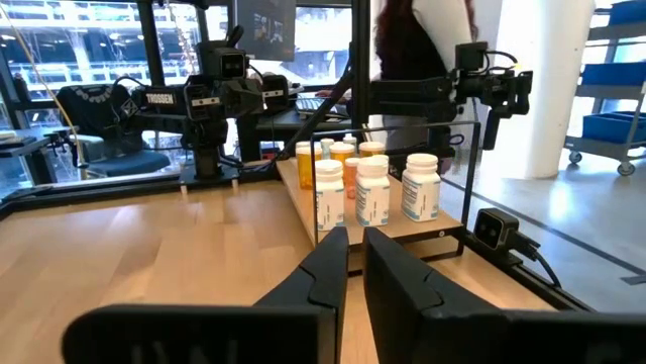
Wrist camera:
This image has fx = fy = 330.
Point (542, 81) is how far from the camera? approx. 2.956 meters
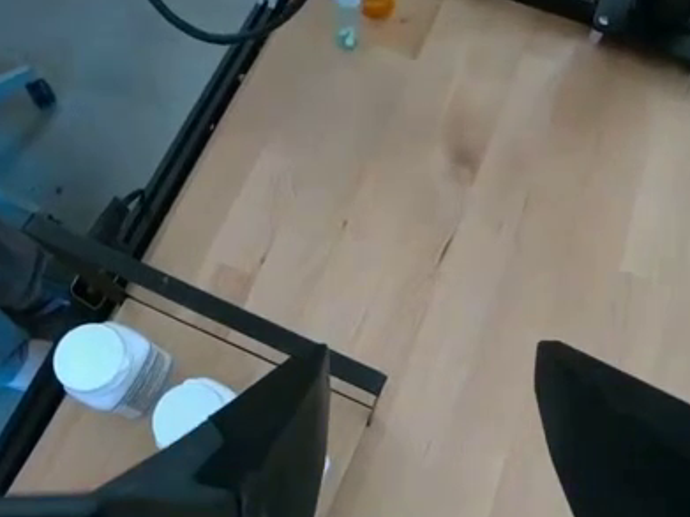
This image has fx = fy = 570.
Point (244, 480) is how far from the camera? approx. 0.063 meters
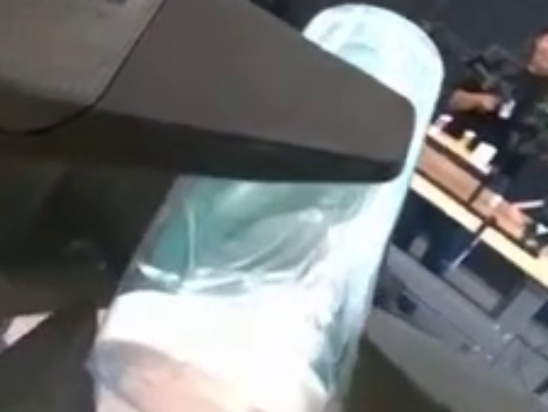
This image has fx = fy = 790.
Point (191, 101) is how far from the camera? approx. 0.093 meters
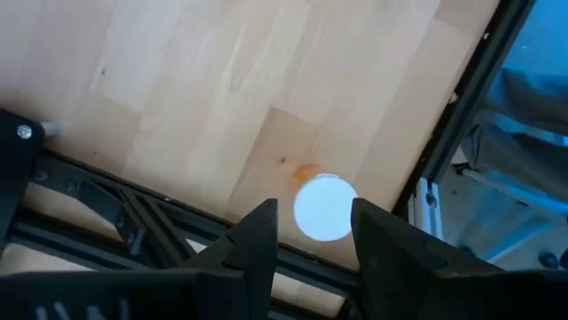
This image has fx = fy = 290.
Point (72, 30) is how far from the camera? approx. 0.222 meters
